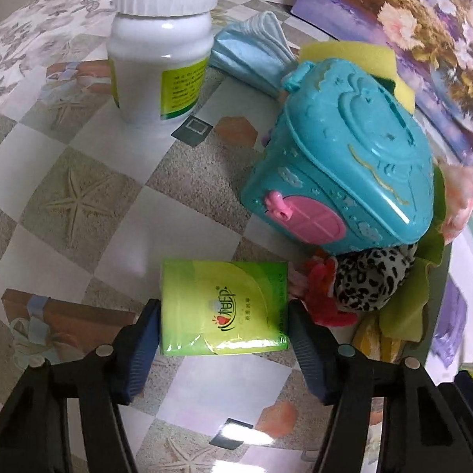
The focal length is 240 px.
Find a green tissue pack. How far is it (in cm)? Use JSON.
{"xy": [220, 308], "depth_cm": 10.6}
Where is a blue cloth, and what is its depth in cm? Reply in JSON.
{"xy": [250, 49], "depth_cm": 13.4}
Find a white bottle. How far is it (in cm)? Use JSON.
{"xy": [159, 81], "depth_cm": 9.9}
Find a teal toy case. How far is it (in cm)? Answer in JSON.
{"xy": [342, 178], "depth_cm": 7.0}
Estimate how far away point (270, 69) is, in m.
0.142
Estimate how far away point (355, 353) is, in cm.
7.0
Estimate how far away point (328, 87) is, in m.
0.069
